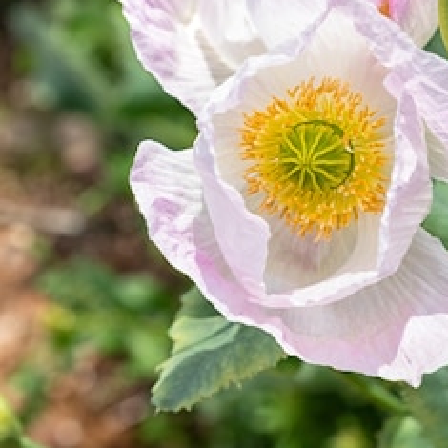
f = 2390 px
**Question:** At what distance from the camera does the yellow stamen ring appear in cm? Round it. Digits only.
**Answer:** 45

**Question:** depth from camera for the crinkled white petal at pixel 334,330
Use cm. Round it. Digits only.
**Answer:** 42

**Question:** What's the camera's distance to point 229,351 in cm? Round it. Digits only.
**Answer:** 45

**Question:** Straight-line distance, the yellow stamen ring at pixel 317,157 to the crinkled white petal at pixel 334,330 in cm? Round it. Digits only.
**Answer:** 4

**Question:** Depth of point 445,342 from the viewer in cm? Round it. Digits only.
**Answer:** 42

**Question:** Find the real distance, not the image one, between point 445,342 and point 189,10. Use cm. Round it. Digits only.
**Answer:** 8

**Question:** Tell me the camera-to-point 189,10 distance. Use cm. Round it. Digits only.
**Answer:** 45

